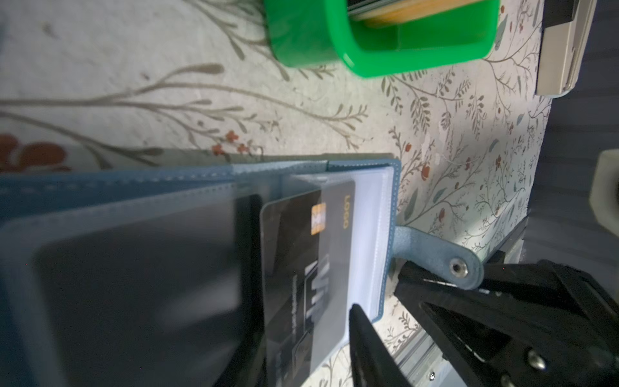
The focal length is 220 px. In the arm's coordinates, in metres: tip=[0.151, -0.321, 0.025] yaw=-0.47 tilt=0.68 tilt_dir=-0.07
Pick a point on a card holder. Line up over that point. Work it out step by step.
Card holder: at (200, 174)
Going straight down, the gripper lands at: (307, 319)
Offset right in the image: about -0.034 m
Offset up in the image: about 0.060 m
Image right, in the arm's axes = (cos(yaw), sin(yaw)) = (cos(-0.47), sin(-0.47)) = (0.892, -0.453)
Image up, in the arm's axes = (-sin(yaw), cos(yaw)) = (0.453, 0.892)
Move = offset right * image right + offset up * image up = -0.034 * (0.892, -0.453) + 0.060 * (0.453, 0.892) = (-0.003, 0.069) m
New position = tip + move = (0.151, -0.321) + (-0.003, 0.069) = (0.148, -0.252) m
Length of the move = sqrt((-0.003)^2 + 0.069^2) = 0.069 m
Already lined up (within 0.02 m)? 0.069 >= 0.02, so no
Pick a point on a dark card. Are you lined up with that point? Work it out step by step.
Dark card: at (294, 268)
Going straight down, the gripper lands at: (307, 319)
Offset right in the image: about -0.006 m
Offset up in the image: about 0.026 m
Image right, in the arm's axes = (cos(yaw), sin(yaw)) = (cos(-0.47), sin(-0.47)) = (0.892, -0.453)
Image up, in the arm's axes = (-sin(yaw), cos(yaw)) = (0.453, 0.892)
Move = offset right * image right + offset up * image up = -0.006 * (0.892, -0.453) + 0.026 * (0.453, 0.892) = (0.006, 0.026) m
New position = tip + move = (0.151, -0.321) + (0.006, 0.026) = (0.157, -0.295) m
Length of the move = sqrt(0.006^2 + 0.026^2) = 0.027 m
Lined up (within 0.02 m)? 0.027 >= 0.02, so no
